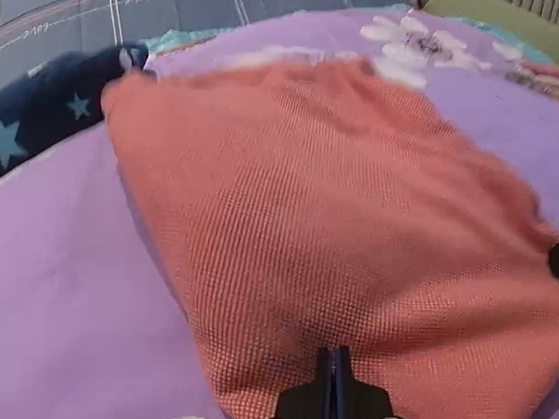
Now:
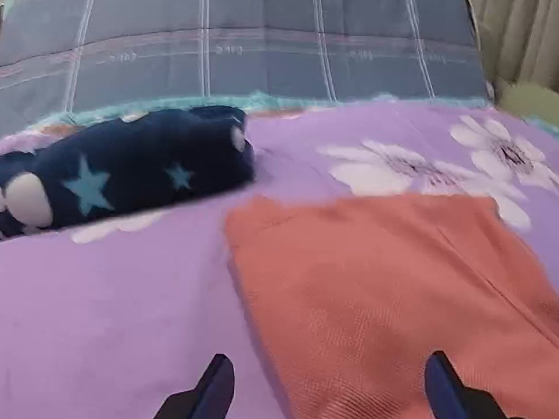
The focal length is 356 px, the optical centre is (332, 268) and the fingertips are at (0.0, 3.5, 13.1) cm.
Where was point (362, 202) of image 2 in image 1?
[231, 72]
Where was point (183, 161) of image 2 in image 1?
[79, 90]
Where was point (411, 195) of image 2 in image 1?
[281, 64]
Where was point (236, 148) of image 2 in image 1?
[123, 67]
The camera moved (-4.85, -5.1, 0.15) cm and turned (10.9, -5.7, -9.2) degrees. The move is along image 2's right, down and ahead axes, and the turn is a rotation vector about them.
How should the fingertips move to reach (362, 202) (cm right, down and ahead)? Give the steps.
Same point in image 1: (231, 72)
Lens distortion: too large to triangulate
Estimated depth ≈ 23.8 cm
Right of the camera = (x - centre x) × depth / focal length = (362 - 332) × 23.8 / 356 = 2.0 cm
Down from the camera = (y - centre y) × depth / focal length = (202 - 268) × 23.8 / 356 = -4.4 cm
From the fingertips = (right, down, depth) - fingertips = (2.0, -4.4, 23.8) - (0.0, 3.5, 13.1) = (2.0, -7.9, 10.7) cm
Between the fingers? no
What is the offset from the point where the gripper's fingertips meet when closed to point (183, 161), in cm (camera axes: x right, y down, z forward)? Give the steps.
Same point in image 1: (79, 90)
Lens distortion: too large to triangulate
Estimated depth ≈ 27.7 cm
Right of the camera ≈ -12.8 cm
Down from the camera ≈ -9.2 cm
From the fingertips = (right, down, depth) - fingertips = (-12.8, -9.2, 27.7) - (0.0, 3.5, 13.1) = (-12.8, -12.7, 14.6) cm
Between the fingers? no
